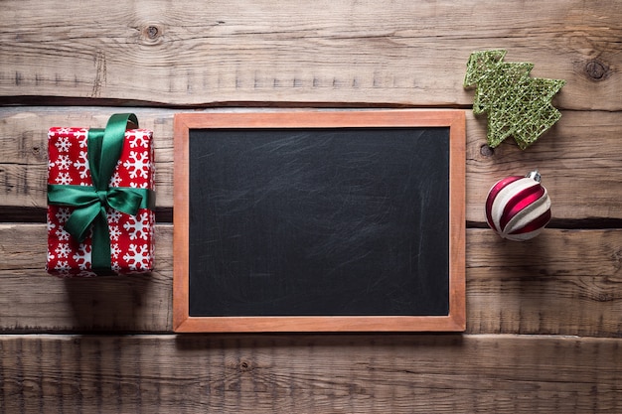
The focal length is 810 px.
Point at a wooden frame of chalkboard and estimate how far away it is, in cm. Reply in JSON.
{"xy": [320, 220], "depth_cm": 85.0}
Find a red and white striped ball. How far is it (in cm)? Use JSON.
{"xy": [518, 207], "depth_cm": 79.2}
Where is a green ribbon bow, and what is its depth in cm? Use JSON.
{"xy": [101, 191], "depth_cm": 81.4}
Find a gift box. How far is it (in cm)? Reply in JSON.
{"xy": [101, 200], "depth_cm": 81.2}
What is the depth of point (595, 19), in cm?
85.8
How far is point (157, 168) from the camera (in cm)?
85.5
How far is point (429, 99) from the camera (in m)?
0.857
